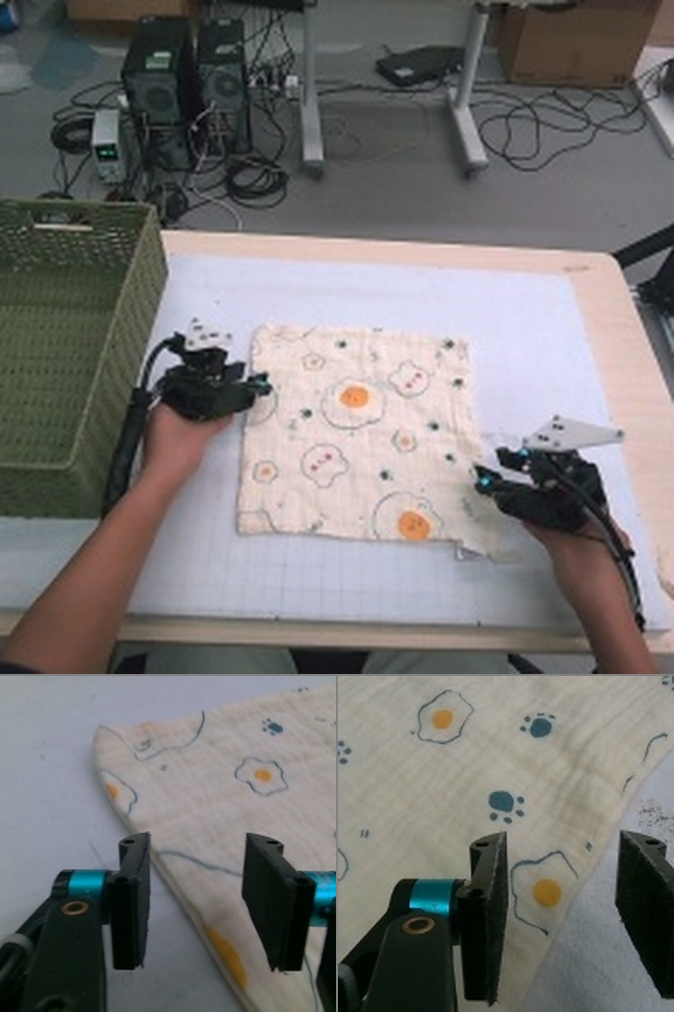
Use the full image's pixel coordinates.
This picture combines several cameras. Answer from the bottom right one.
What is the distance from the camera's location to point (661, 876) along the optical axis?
7.6cm

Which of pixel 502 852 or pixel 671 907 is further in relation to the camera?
pixel 502 852

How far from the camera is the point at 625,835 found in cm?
9.6

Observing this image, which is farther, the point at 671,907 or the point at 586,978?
the point at 586,978

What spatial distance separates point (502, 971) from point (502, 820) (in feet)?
0.198

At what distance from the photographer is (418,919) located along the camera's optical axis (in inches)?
2.78

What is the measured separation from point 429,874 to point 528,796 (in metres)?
0.052

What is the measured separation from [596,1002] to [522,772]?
0.098m

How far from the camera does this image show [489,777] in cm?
16.5

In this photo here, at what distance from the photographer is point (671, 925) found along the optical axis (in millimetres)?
71

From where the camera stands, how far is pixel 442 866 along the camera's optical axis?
14.3 centimetres

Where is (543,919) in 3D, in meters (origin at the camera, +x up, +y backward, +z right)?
(-0.026, -0.130, 0.013)

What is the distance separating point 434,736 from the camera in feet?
0.588

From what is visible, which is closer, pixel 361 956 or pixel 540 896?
pixel 361 956

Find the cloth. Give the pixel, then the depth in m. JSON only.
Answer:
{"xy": [376, 774], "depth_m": 0.169}

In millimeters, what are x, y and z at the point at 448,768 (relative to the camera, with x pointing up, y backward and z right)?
(34, -168, -26)

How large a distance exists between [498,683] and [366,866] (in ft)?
0.387

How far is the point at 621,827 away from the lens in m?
0.148
